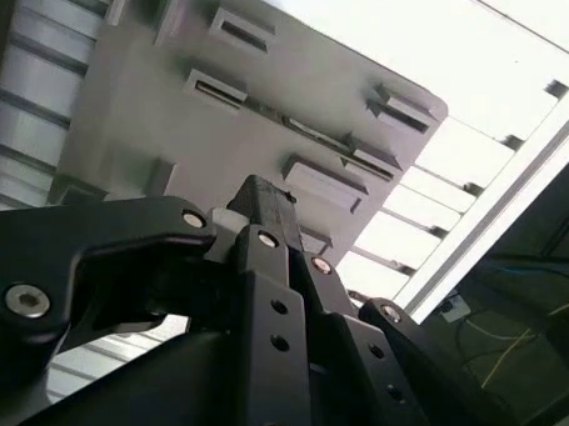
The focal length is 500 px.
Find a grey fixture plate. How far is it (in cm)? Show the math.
Pixel: (148, 134)
Opposite edges: (92, 53), (384, 199)
Size in pixels = √((384 - 92)² + (199 - 53)²) = 326 px
True size ≈ 21.5 cm
Depth = focal length · true size / size in pixels = 500 · 21.5 / 326 = 33.0 cm
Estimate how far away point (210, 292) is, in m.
0.12
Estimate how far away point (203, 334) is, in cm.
9.1
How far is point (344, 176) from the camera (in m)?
0.34
